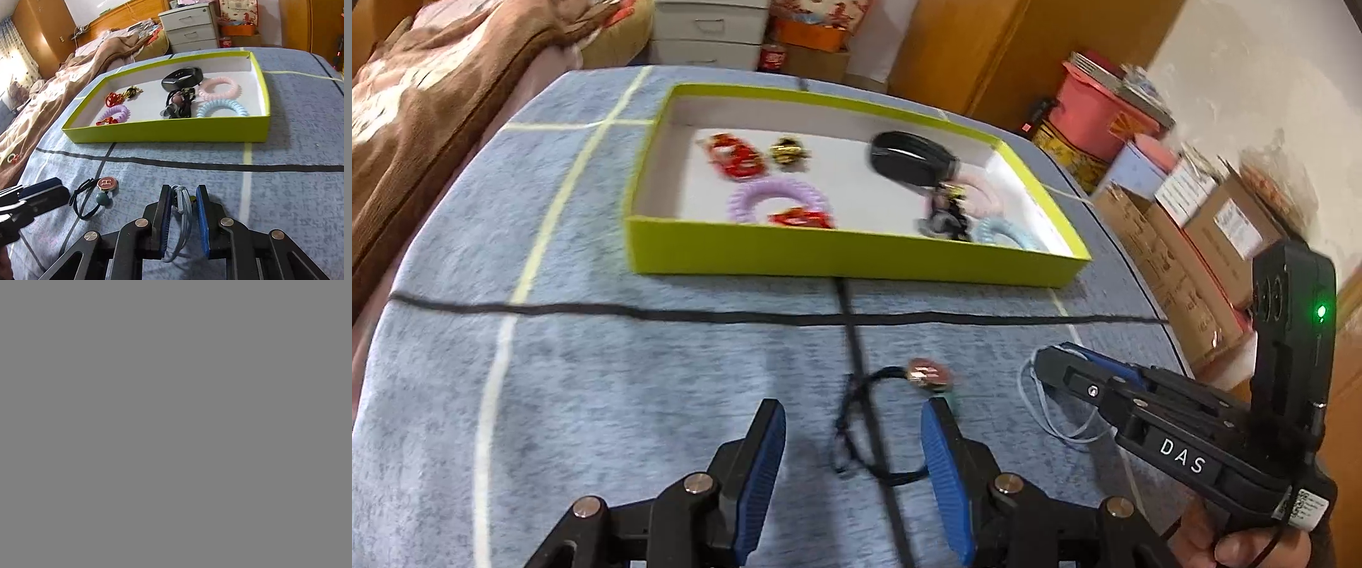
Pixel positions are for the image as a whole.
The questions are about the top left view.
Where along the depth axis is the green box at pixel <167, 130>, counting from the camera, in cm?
15.7
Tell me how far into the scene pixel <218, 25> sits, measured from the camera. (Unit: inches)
45.5
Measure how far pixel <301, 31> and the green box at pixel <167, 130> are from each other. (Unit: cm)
111.0
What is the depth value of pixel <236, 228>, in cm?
6.9
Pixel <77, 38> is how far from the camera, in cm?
175.7
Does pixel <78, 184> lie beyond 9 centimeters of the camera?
Yes.
